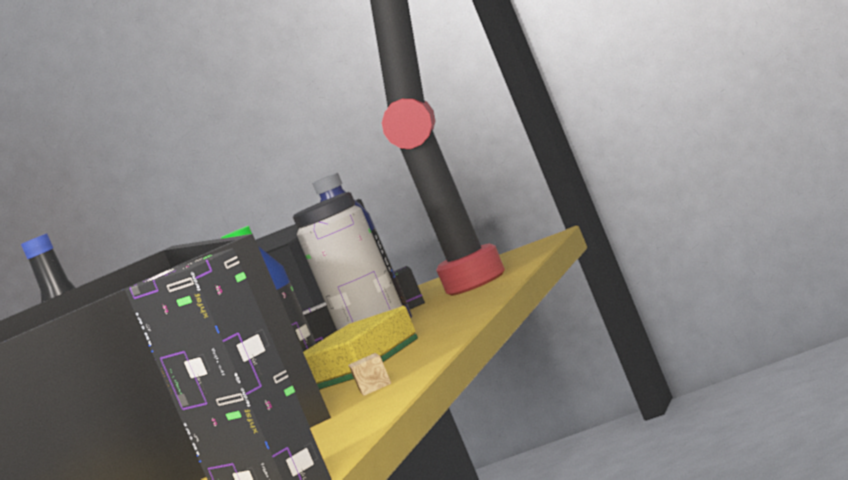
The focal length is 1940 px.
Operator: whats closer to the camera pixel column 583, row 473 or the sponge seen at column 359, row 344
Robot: sponge seen at column 359, row 344
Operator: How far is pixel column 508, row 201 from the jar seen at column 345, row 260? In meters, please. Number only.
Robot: 2.76
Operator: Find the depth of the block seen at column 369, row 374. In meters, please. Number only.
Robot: 1.69
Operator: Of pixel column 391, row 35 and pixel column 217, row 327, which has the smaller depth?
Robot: pixel column 217, row 327
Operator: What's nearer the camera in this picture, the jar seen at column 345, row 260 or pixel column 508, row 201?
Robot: jar seen at column 345, row 260
